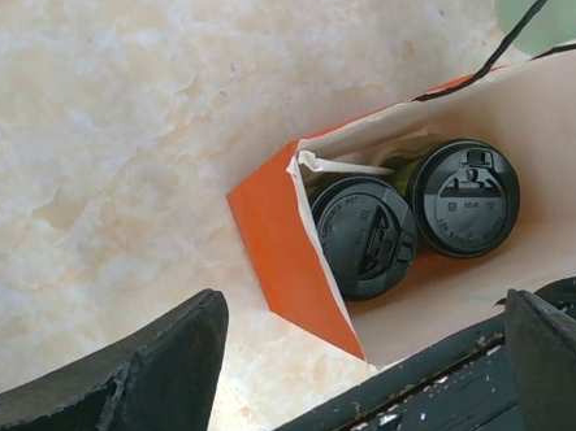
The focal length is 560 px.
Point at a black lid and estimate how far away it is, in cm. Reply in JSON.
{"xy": [364, 220], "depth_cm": 38.4}
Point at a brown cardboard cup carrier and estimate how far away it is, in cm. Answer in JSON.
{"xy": [571, 110], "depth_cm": 36.8}
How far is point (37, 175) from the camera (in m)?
0.45
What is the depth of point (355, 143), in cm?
37.3
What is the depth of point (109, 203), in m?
0.46
